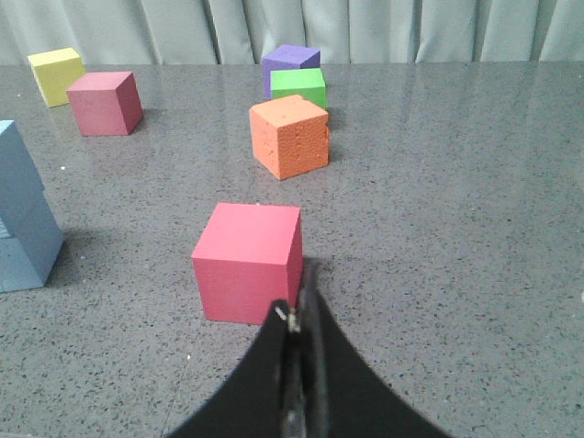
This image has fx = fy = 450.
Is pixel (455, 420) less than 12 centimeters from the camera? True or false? False.
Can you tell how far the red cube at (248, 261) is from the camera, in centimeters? 28.1 centimeters.
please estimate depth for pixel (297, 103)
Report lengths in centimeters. 46.8 centimeters.
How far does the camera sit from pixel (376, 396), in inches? 2.8 inches.
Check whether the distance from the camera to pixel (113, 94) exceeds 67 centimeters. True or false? False.
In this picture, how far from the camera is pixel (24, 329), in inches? 12.7 inches.
